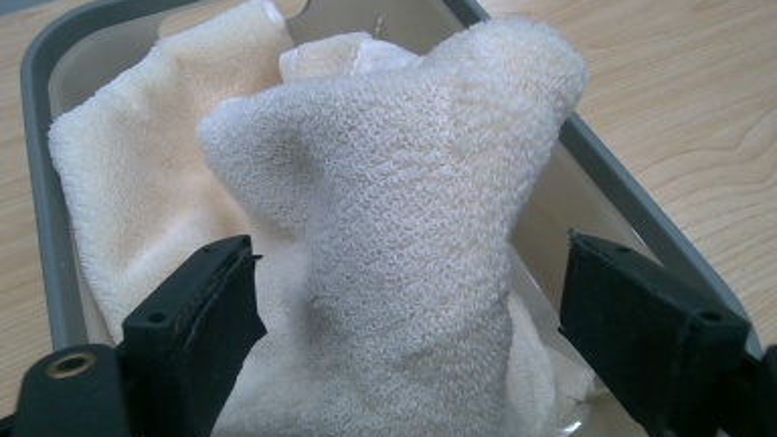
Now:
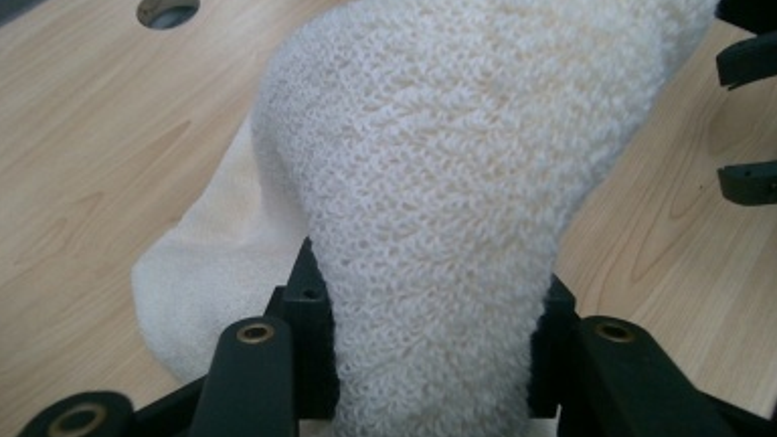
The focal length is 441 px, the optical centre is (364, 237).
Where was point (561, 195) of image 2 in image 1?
moved
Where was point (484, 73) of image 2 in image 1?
moved
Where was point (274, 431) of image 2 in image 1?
on the gripper
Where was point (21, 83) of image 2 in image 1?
out of view
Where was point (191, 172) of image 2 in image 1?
[604, 19]
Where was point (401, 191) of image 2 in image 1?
moved
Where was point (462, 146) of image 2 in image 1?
moved
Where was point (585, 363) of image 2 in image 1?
on the gripper
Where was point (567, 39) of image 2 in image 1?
moved
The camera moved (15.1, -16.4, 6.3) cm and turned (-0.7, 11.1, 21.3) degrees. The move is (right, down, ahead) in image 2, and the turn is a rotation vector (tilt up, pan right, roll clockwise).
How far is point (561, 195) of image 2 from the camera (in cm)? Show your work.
In image 1: it moved, so can't triangulate
Estimated depth ~ 7.3 cm
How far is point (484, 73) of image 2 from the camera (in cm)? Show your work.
In image 1: it moved, so can't triangulate
Estimated depth ~ 7.0 cm
